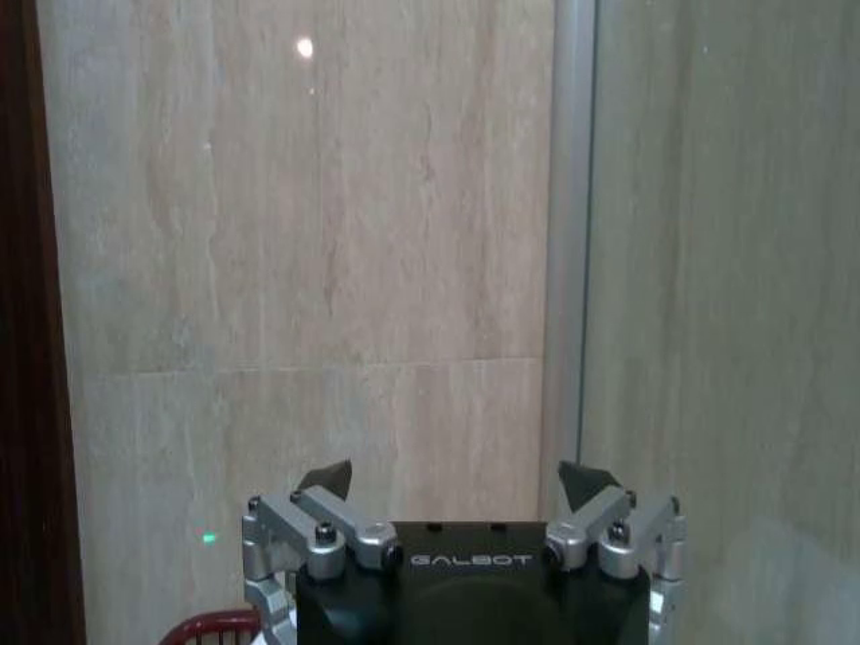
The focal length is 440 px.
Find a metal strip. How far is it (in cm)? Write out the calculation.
Location: (583, 26)
Edge pixels: (547, 257), (588, 259)
Size in the image = √((588 − 547)² + (259 − 257)²) = 41 px
Actual size ≈ 4.6 cm
Depth = focal length × actual size / size in the image = 440 × 4.6 / 41 = 49.4 cm
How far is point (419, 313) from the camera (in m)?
0.490
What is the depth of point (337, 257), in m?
0.465
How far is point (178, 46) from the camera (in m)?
0.414
